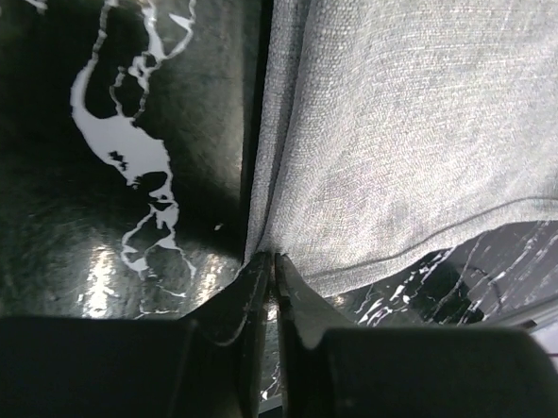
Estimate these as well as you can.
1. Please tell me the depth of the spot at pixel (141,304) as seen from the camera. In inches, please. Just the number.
5
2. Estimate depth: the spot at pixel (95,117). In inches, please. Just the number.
4
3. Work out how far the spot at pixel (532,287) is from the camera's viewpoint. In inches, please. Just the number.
17
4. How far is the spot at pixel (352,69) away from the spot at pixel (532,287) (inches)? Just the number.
18
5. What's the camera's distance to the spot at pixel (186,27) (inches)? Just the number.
3
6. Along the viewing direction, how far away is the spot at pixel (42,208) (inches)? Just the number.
4
